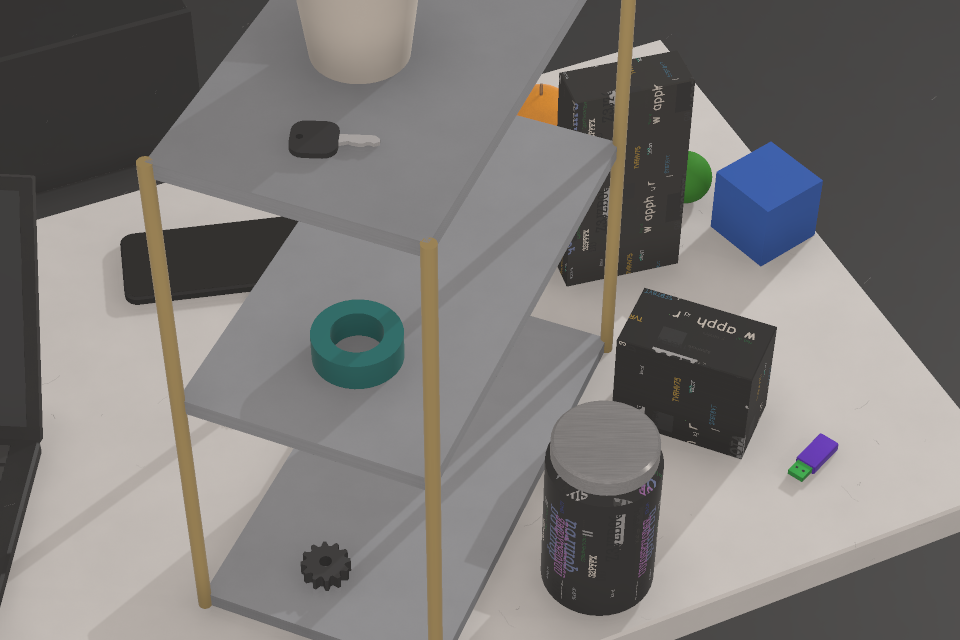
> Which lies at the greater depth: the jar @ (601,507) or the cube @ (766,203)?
The cube lies farther out.
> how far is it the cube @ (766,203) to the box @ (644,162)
Estimated: 0.4 ft.
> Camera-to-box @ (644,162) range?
The box @ (644,162) sits about 5.1 ft away.
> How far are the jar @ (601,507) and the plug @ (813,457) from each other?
About 0.8 ft apart.
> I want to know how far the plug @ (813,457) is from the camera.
The plug @ (813,457) sits about 5.0 ft away.
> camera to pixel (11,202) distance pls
Pixel (11,202) sits about 4.8 ft away.
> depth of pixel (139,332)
That's 5.3 ft.
